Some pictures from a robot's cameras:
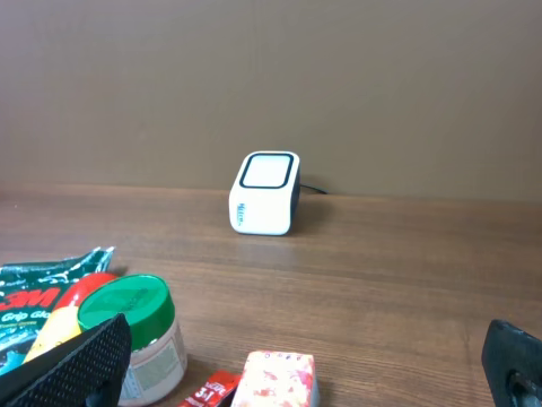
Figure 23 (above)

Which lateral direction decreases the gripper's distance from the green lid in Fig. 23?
left

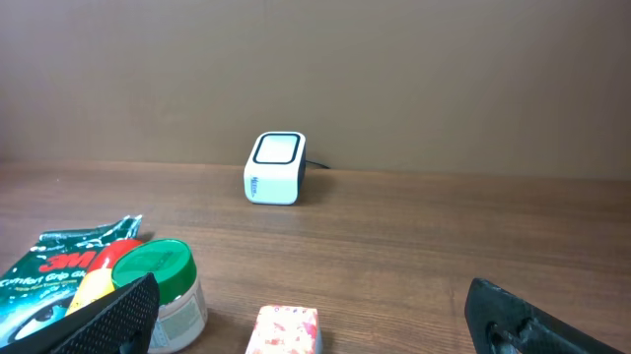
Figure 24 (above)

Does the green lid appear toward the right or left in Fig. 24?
left

